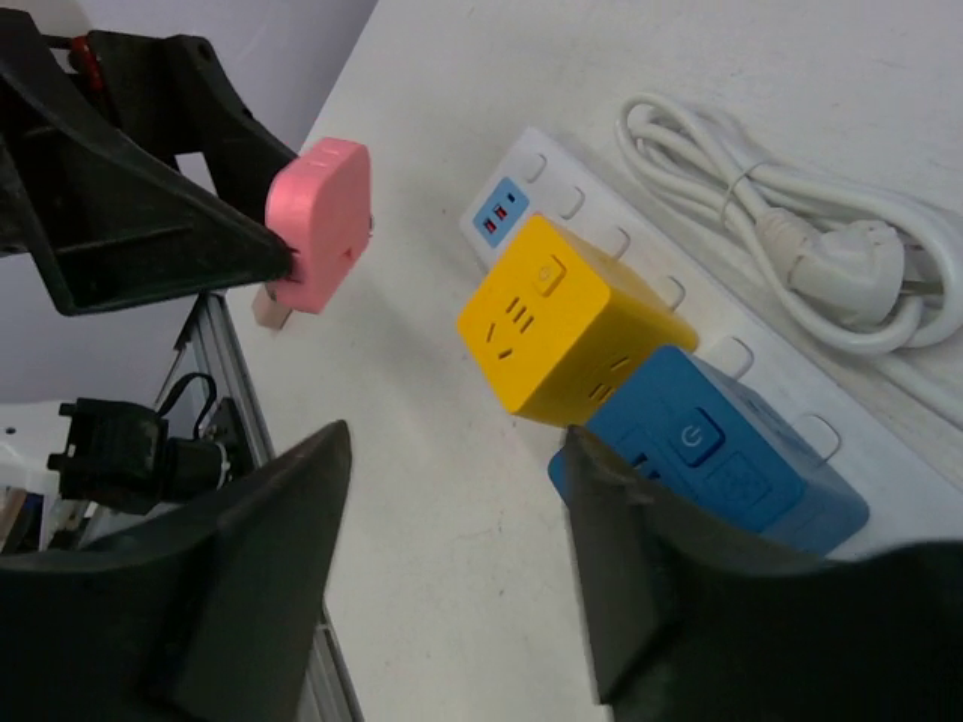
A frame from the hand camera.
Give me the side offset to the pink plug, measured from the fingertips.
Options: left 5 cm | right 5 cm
left 5 cm
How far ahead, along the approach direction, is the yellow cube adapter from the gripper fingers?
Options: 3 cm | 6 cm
6 cm
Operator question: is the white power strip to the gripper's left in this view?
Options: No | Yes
No
